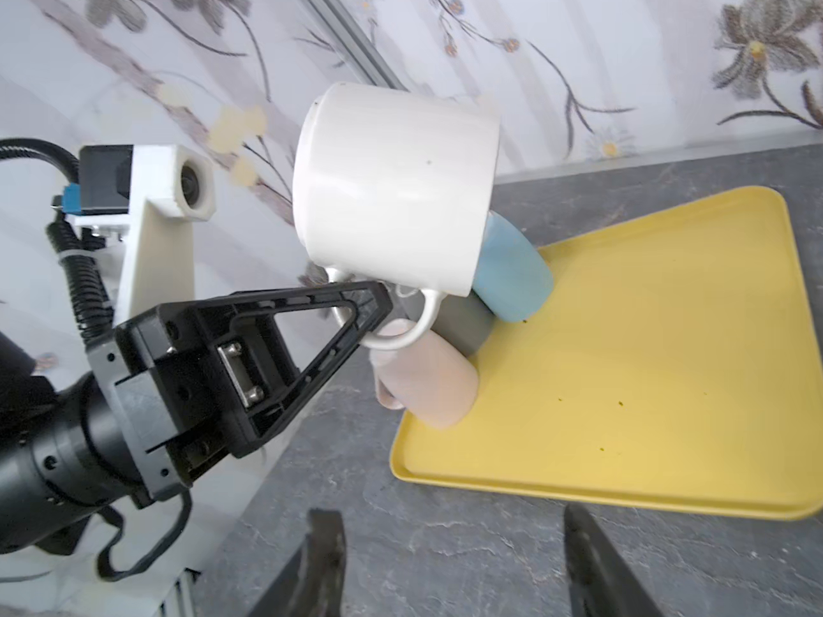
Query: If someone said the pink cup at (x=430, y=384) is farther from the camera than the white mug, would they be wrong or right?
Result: right
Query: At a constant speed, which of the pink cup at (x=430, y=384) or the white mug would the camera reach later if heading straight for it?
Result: the pink cup
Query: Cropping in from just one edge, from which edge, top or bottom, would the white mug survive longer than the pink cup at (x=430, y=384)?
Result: bottom
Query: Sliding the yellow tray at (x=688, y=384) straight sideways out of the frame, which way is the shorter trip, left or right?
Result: right
